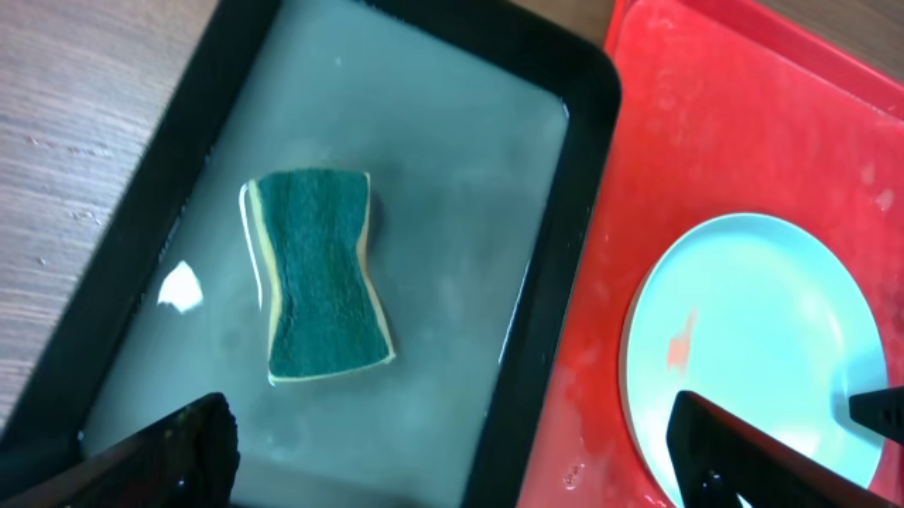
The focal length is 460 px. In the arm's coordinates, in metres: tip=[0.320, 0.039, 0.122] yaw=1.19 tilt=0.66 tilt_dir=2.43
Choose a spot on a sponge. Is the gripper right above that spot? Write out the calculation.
Sponge: at (331, 340)
Where the gripper would land: (381, 364)
Error right in the picture ≈ -0.024 m
Error up in the picture ≈ 0.012 m
Picture right, in the arm's axes = (cos(yaw), sin(yaw)) = (cos(1.19), sin(1.19)) = (0.372, 0.928)
Picture up, in the arm's axes = (-sin(yaw), cos(yaw)) = (-0.928, 0.372)
Move = error right · picture right + error up · picture up = -0.024 · (0.372, 0.928) + 0.012 · (-0.928, 0.372) = (-0.020, -0.018) m
Goal = tip + move = (0.320, 0.039) + (-0.020, -0.018) = (0.300, 0.021) m
Distance to move = √((-0.020)² + (-0.018)²) = 0.027 m
Lined up (within 0.02 m)? 0.027 ≥ 0.02, so no
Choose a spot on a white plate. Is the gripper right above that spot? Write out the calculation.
White plate: at (749, 284)
Where the gripper would land: (381, 364)
Error right in the picture ≈ 0.230 m
Error up in the picture ≈ 0.048 m
Picture right, in the arm's axes = (cos(yaw), sin(yaw)) = (cos(1.19), sin(1.19)) = (0.372, 0.928)
Picture up, in the arm's axes = (-sin(yaw), cos(yaw)) = (-0.928, 0.372)
Move = error right · picture right + error up · picture up = 0.230 · (0.372, 0.928) + 0.048 · (-0.928, 0.372) = (0.041, 0.231) m
Goal = tip + move = (0.320, 0.039) + (0.041, 0.231) = (0.361, 0.270) m
Distance to move = √(0.041² + 0.231²) = 0.235 m
Lined up (within 0.02 m)? 0.235 ≥ 0.02, so no
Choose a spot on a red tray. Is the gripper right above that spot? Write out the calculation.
Red tray: at (760, 127)
Where the gripper would land: (381, 364)
Error right in the picture ≈ 0.254 m
Error up in the picture ≈ 0.157 m
Picture right, in the arm's axes = (cos(yaw), sin(yaw)) = (cos(1.19), sin(1.19)) = (0.372, 0.928)
Picture up, in the arm's axes = (-sin(yaw), cos(yaw)) = (-0.928, 0.372)
Move = error right · picture right + error up · picture up = 0.254 · (0.372, 0.928) + 0.157 · (-0.928, 0.372) = (-0.051, 0.294) m
Goal = tip + move = (0.320, 0.039) + (-0.051, 0.294) = (0.269, 0.333) m
Distance to move = √((-0.051)² + 0.294²) = 0.298 m
Lined up (within 0.02 m)? 0.298 ≥ 0.02, so no
